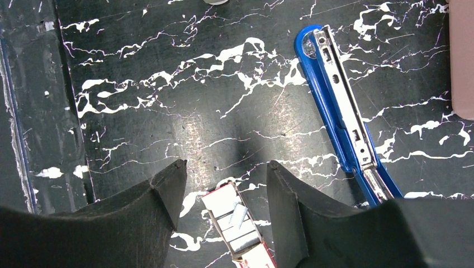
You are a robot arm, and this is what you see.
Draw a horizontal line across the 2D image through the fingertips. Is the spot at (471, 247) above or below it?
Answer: below
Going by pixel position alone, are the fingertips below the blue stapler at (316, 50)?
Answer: yep
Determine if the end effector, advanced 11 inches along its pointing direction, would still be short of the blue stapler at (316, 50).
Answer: nope
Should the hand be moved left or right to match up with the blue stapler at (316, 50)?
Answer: right
